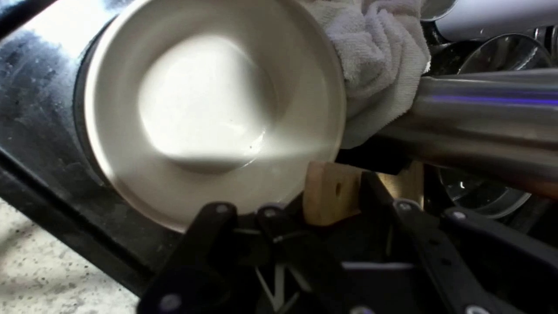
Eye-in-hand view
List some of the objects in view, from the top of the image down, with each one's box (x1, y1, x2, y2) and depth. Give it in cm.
white cloth towel: [301, 0, 430, 148], 22.0 cm
white ceramic bowl: [84, 0, 346, 231], 24.8 cm
stainless steel cylinder: [378, 68, 558, 199], 20.2 cm

